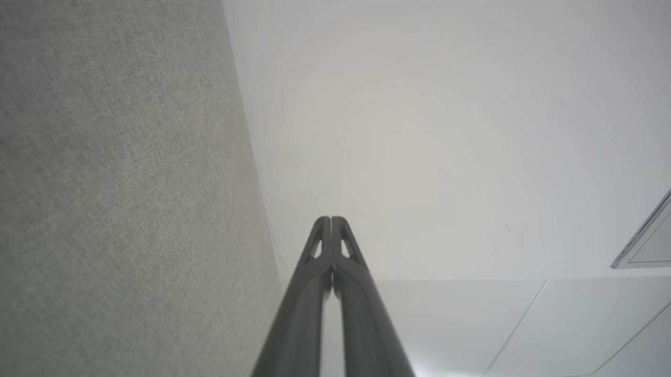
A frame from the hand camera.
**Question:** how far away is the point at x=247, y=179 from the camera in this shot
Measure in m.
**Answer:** ~0.370m

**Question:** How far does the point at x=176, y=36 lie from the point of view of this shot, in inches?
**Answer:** ~8.6in

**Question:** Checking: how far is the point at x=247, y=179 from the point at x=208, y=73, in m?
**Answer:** ~0.150m

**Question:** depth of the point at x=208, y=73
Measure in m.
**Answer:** ~0.271m

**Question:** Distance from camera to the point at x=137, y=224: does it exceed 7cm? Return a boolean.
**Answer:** True

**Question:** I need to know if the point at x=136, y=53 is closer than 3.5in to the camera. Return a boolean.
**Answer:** False

